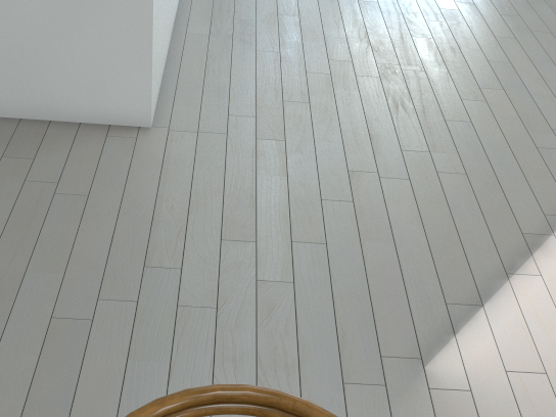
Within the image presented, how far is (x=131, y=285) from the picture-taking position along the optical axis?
3053mm

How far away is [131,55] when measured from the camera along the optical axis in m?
3.88

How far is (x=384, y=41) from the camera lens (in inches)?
206

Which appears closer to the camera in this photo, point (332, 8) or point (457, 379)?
point (457, 379)

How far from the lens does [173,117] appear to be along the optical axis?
4.17 meters

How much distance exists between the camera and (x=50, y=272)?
307cm

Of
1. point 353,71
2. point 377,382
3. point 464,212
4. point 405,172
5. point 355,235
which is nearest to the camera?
point 377,382

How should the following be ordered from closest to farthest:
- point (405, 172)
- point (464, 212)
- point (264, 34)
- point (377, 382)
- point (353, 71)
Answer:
point (377, 382) → point (464, 212) → point (405, 172) → point (353, 71) → point (264, 34)

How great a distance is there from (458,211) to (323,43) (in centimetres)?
180

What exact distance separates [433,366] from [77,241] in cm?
133

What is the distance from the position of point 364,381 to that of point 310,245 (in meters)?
0.74

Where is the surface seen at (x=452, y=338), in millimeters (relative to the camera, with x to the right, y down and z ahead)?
(570, 426, 2963)

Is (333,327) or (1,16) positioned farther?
(1,16)

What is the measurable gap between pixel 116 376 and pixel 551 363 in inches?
54.1

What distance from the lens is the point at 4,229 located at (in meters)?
3.27

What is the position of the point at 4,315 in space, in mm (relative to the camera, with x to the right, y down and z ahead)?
(-867, 339, 2863)

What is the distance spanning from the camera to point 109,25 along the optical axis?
380 centimetres

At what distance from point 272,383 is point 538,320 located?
0.99m

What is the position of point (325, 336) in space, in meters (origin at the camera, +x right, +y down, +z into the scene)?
(0.15, 0.41, 2.91)

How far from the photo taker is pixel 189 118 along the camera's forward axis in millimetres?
4171

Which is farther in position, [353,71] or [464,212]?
[353,71]

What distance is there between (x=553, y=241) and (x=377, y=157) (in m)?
0.86

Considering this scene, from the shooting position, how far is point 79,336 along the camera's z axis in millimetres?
2805
